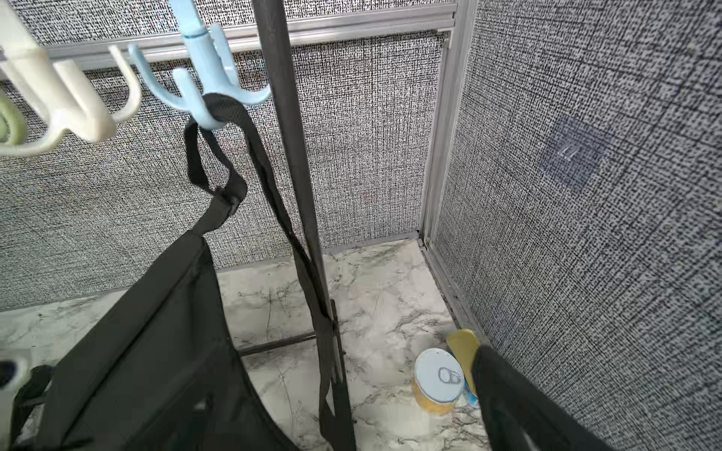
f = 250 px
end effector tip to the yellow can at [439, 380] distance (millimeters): 379
